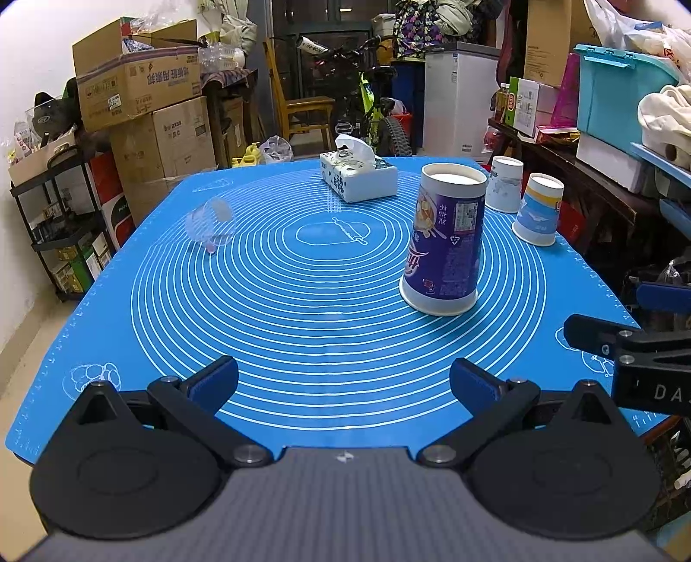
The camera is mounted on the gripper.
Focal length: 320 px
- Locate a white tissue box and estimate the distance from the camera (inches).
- 359,177, 18.4 inches
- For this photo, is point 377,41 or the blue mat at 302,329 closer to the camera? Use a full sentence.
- Between the blue mat at 302,329 and point 377,41, the nearer to the camera turns out to be the blue mat at 302,329.
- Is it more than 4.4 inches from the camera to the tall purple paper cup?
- yep
